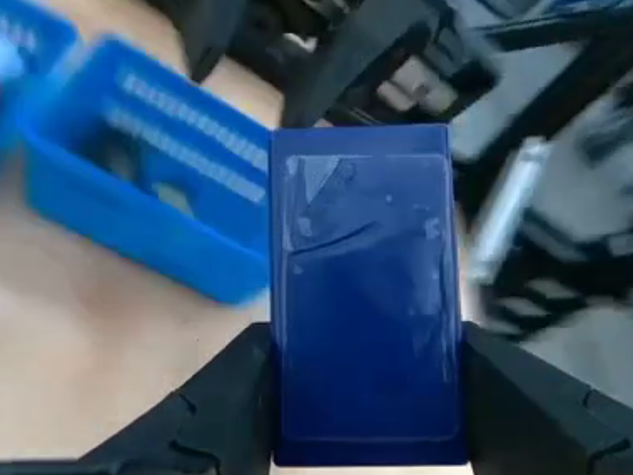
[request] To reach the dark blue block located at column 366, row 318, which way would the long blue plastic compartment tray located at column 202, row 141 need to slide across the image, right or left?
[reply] right
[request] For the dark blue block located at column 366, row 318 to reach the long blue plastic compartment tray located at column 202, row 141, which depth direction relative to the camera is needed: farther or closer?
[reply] farther
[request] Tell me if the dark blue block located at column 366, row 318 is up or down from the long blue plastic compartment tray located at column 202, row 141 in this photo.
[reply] down
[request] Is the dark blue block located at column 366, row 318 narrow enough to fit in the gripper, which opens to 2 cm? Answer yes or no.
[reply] no
